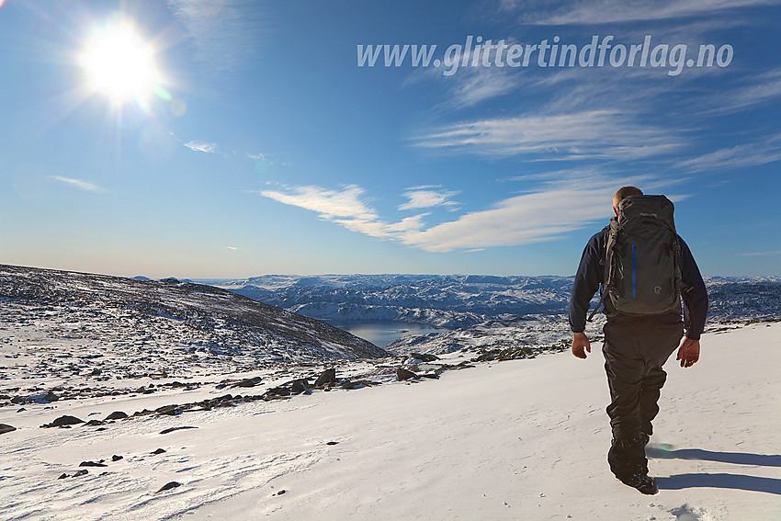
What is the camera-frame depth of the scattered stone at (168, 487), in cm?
330.1
